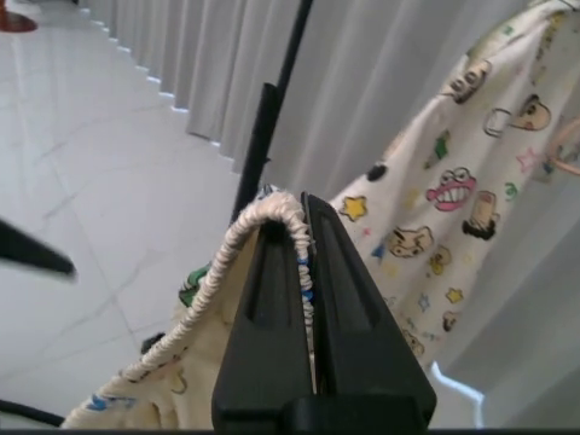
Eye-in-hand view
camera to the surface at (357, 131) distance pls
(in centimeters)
129.6 cm

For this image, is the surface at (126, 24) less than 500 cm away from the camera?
yep

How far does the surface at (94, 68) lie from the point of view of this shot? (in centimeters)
223.7 cm

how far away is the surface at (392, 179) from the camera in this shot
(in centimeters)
43.4 cm

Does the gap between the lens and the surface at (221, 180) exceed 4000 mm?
nope

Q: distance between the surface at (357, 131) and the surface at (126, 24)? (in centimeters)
202.0 cm

